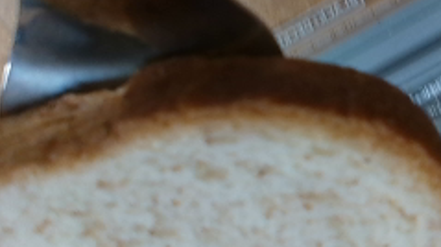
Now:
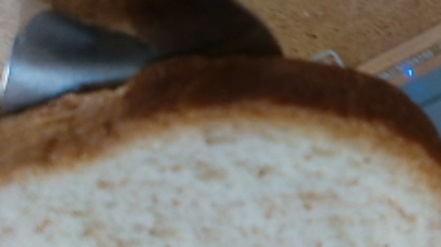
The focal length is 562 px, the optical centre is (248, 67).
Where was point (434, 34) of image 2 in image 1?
out of view
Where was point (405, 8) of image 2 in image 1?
out of view
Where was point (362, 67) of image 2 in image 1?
[372, 4]
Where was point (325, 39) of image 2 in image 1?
out of view
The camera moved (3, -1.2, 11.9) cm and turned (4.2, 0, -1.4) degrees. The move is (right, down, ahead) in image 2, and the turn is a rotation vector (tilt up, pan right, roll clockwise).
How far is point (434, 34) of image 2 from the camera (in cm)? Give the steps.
Match in image 1: out of view, so can't triangulate
Depth: about 23.7 cm
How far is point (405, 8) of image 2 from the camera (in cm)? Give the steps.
Match in image 1: out of view, so can't triangulate
Depth: about 23.9 cm
